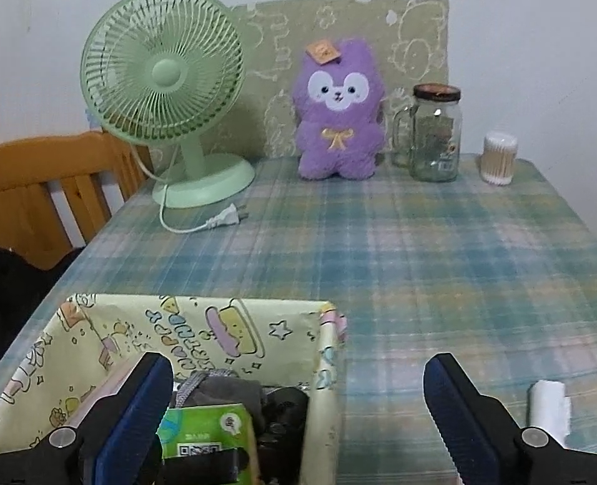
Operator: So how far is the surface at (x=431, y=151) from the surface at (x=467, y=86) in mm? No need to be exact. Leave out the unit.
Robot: 173
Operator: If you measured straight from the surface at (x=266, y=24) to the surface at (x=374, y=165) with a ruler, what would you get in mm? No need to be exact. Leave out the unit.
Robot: 298
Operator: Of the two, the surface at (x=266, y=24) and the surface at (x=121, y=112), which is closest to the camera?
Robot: surface at (x=121, y=112)
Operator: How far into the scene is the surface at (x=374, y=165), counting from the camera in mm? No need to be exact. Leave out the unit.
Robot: 623
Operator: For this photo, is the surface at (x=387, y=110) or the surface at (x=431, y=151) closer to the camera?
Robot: surface at (x=431, y=151)
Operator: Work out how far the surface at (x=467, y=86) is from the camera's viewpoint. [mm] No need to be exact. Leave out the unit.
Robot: 576
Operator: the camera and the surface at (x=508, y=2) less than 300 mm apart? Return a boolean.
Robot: false
